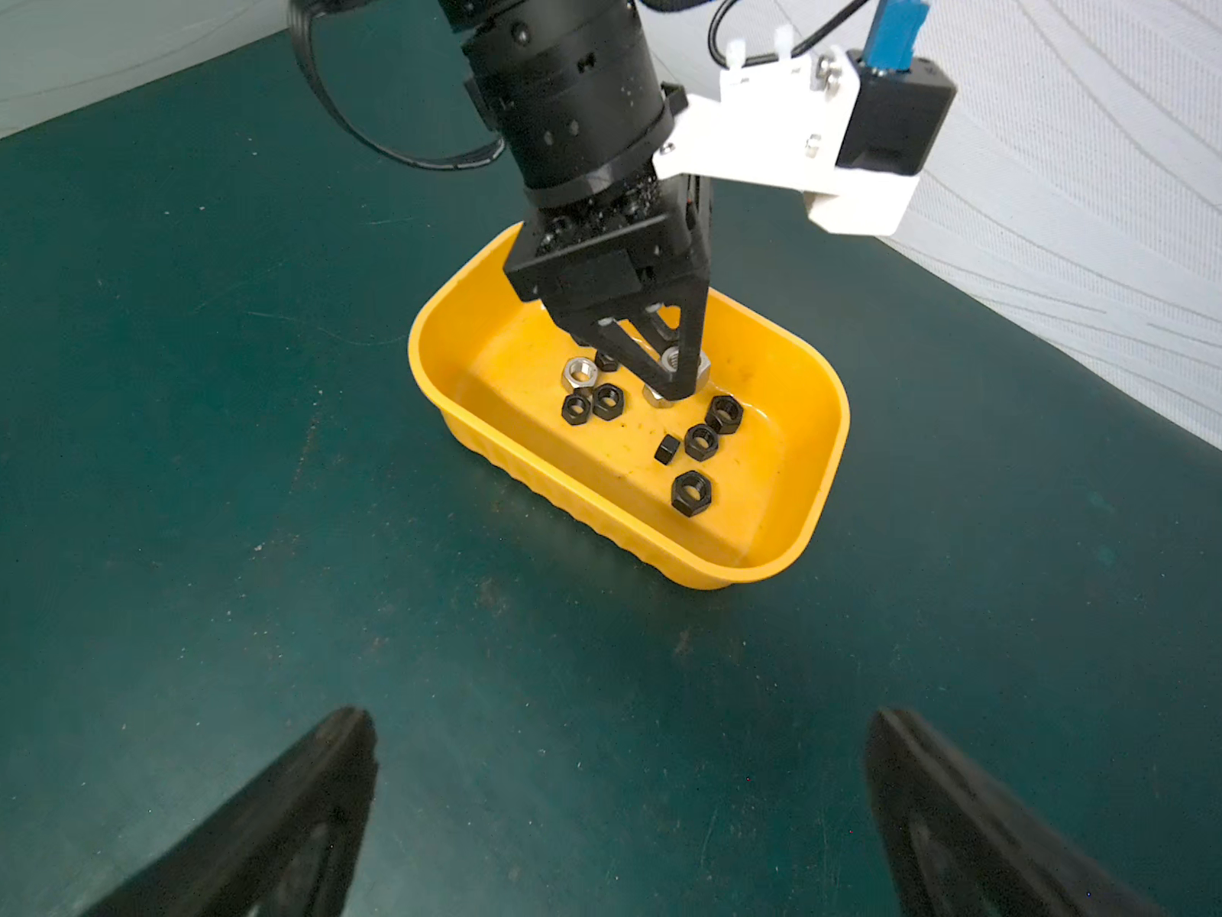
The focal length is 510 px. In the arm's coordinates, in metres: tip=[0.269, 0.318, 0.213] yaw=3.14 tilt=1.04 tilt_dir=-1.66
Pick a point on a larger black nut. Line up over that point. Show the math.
Larger black nut: pixel (700, 441)
Going straight down, the gripper lands at: (557, 778)
Offset right in the picture ≈ 0.089 m
Offset up in the picture ≈ 0.192 m
Picture right, in the arm's axes = (cos(yaw), sin(yaw)) = (cos(3.14), sin(3.14)) = (-1.000, 0.002)
Picture up, in the arm's axes = (-sin(yaw), cos(yaw)) = (-0.002, -1.000)
Move = offset right × picture right + offset up × picture up = 0.089 × (-1.000, 0.002) + 0.192 × (-0.002, -1.000) = (-0.089, -0.192) m
New position = tip + move = (0.269, 0.318) + (-0.089, -0.192) = (0.180, 0.126) m
Length of the move = √((-0.089)² + (-0.192)²) = 0.212 m
Lined up before moving (within 0.02 m)? 0.212 ≥ 0.02, so no
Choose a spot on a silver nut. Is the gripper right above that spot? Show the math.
Silver nut: pixel (578, 377)
Going straight down, the gripper lands at: (557, 778)
Offset right in the picture ≈ 0.000 m
Offset up in the picture ≈ 0.234 m
Picture right, in the arm's axes = (cos(yaw), sin(yaw)) = (cos(3.14), sin(3.14)) = (-1.000, 0.002)
Picture up, in the arm's axes = (-sin(yaw), cos(yaw)) = (-0.002, -1.000)
Move = offset right × picture right + offset up × picture up = 0.000 × (-1.000, 0.002) + 0.234 × (-0.002, -1.000) = (0.000, -0.234) m
New position = tip + move = (0.269, 0.318) + (0.000, -0.234) = (0.269, 0.084) m
Length of the move = √(0.000² + (-0.234)²) = 0.234 m
Lined up (within 0.02 m)? 0.234 ≥ 0.02, so no
